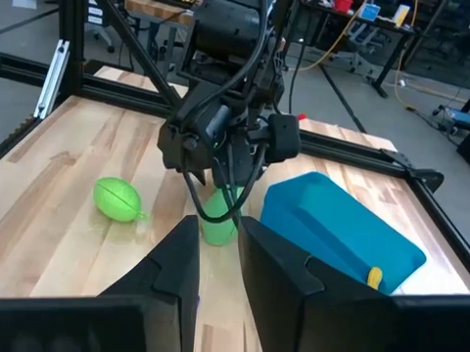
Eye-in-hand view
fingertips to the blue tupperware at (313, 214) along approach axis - 14.2 inches
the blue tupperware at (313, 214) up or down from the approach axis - down
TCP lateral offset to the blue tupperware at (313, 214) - 7.0 inches to the right
